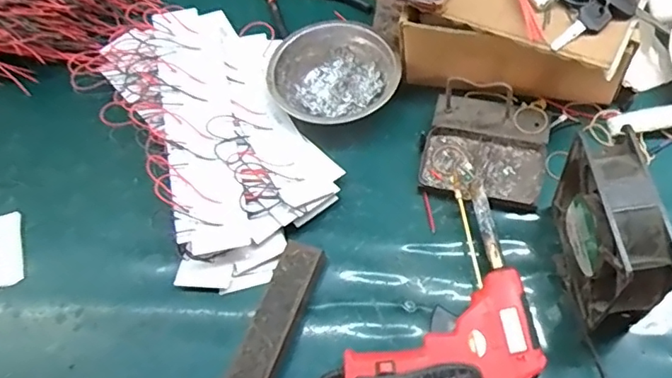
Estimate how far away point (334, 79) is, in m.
0.53
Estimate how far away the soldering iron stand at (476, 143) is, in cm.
49.9
